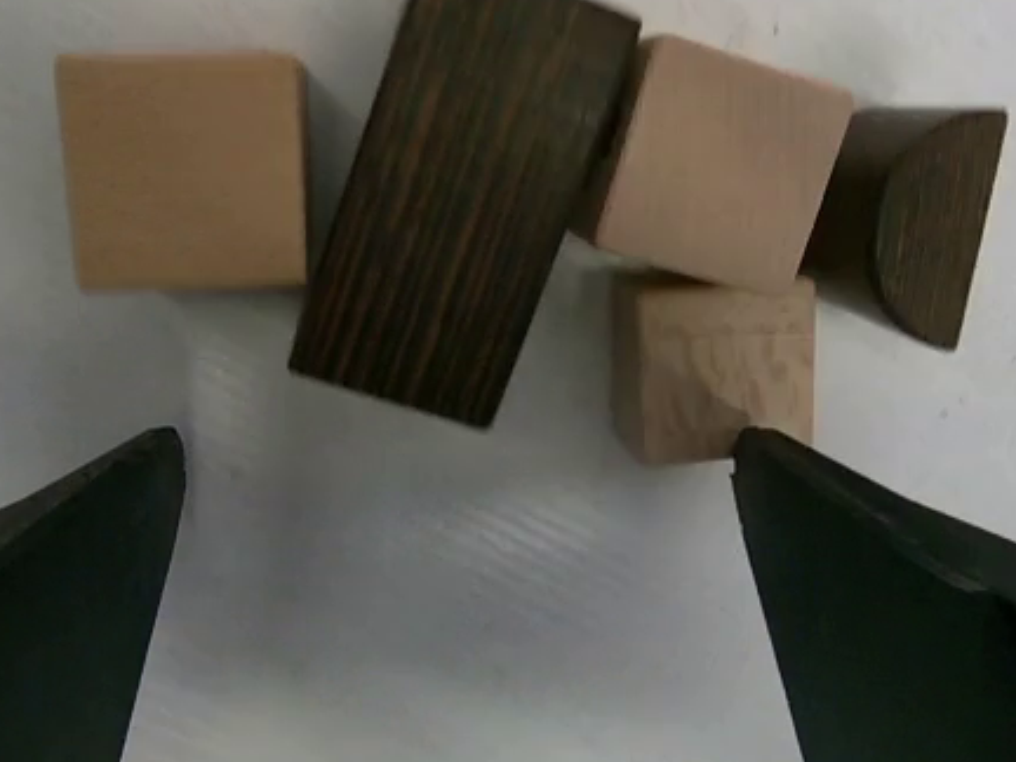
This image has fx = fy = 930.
The 3D distance between the taller dark brown block at pixel (490, 121) and the pale tan block at pixel (182, 144) comes to 38 mm.
The breadth of the pale tan block at pixel (182, 144) is about 28 mm.
Judging by eye, the pale tan block at pixel (182, 144) is 111 mm from the camera.
The distance between the lens and the taller dark brown block at pixel (490, 121) is 117 mm.
